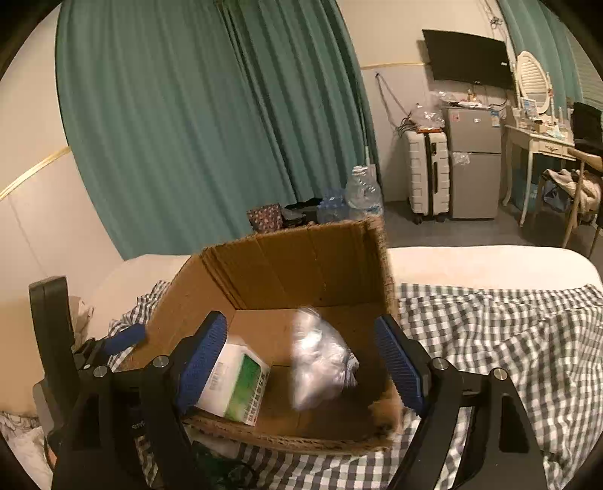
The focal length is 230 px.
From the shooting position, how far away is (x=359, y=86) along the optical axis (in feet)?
4.641

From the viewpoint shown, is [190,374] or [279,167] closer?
[190,374]

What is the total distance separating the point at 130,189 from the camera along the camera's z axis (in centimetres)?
82.2

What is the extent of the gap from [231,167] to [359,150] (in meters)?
1.042

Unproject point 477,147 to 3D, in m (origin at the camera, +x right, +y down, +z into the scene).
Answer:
(1.122, -0.670, 1.046)

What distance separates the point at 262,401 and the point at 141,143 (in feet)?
3.867

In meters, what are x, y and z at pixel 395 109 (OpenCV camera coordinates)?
(0.716, -1.093, 1.426)

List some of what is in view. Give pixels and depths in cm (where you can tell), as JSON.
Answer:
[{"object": "small fridge", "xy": [475, 162], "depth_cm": 110.4}, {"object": "blurred clear plastic packet", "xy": [320, 362]}, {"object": "grey checked cloth", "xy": [490, 339], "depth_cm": 21.6}, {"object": "dressing table", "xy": [539, 143]}, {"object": "cream mattress", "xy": [490, 264], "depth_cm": 31.4}, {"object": "white suitcase", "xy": [428, 173], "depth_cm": 128.3}]

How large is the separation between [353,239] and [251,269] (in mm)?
158

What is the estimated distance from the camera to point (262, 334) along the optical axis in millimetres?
352

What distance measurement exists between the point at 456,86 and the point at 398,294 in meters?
1.804

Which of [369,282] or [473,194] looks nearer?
[369,282]

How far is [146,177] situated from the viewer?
895mm

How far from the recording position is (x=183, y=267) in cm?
30.4

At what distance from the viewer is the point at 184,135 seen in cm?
107.6

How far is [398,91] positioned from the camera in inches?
52.39

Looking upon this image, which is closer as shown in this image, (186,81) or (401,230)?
(186,81)

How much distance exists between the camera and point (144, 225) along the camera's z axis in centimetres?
90.9
